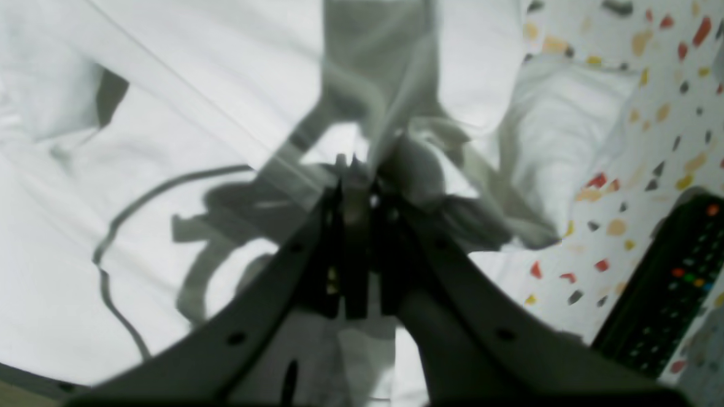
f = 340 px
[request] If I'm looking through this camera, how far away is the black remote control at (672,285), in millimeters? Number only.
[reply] 206
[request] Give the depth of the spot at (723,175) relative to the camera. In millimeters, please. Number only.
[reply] 217
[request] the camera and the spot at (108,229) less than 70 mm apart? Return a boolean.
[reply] false
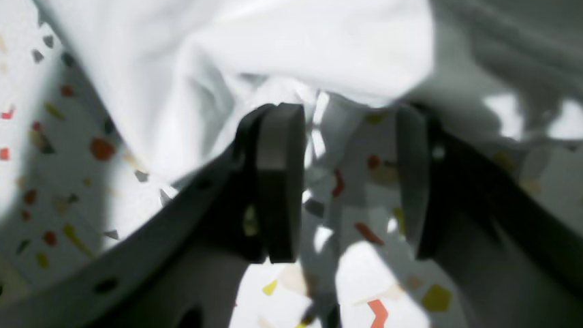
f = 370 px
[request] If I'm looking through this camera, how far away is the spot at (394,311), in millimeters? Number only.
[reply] 172
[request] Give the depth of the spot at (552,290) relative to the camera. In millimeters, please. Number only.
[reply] 51
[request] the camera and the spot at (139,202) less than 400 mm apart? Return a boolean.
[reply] true
